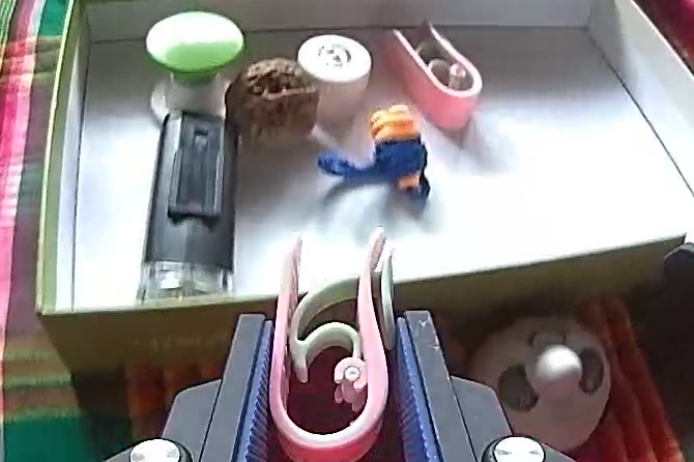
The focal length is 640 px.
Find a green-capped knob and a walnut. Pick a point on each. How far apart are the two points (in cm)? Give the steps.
Green-capped knob: pixel (185, 42), depth ≈ 20.9 cm
Walnut: pixel (271, 98), depth ≈ 20.6 cm
Difference in the image plane ≈ 3.6 cm
Depth difference = 20.9 - 20.6 = 0.3 cm
Straight-line distance = √(difference in the image plane² + depth difference²) = √(3.6² + 0.3²) = 3.6 cm
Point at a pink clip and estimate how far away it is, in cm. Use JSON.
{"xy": [444, 85], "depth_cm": 24.8}
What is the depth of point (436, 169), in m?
0.23
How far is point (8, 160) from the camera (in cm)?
20.7
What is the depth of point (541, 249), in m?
0.21
